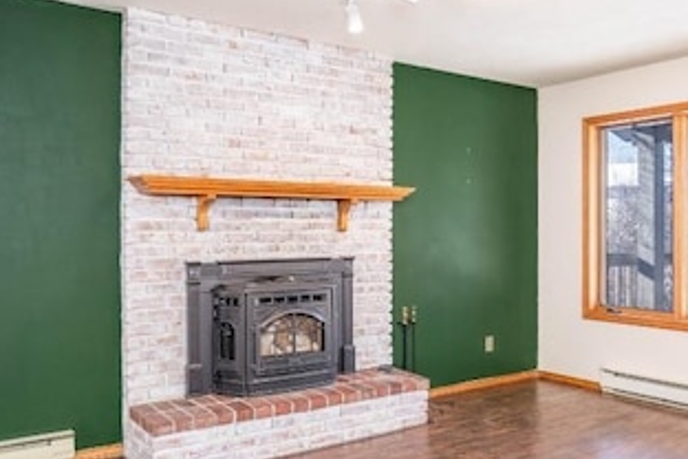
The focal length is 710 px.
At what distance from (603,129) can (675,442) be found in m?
2.79

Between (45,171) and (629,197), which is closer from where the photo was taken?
(45,171)

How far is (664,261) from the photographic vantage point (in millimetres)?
5254

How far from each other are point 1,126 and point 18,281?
830 millimetres

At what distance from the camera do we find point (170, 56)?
4546mm

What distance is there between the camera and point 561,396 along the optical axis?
17.8 ft

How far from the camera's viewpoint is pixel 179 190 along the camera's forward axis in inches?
169

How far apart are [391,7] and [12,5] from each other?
2.04 m

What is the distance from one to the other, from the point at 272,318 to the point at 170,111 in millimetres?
1390

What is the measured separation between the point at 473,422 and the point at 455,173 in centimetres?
207

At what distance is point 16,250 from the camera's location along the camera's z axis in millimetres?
4162

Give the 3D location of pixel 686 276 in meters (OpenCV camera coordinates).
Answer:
(2.59, 0.35, 5.03)

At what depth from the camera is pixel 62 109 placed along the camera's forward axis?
14.2 feet

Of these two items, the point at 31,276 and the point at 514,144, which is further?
the point at 514,144

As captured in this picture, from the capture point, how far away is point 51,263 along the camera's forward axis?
4.25 metres

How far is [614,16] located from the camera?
414 cm

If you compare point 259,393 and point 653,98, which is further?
point 653,98

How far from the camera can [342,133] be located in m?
5.19

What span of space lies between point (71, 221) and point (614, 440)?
3487 millimetres

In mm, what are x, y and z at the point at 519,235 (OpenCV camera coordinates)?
(1570, 50, 6150)

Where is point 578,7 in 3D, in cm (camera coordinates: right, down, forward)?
(135, -127, 401)
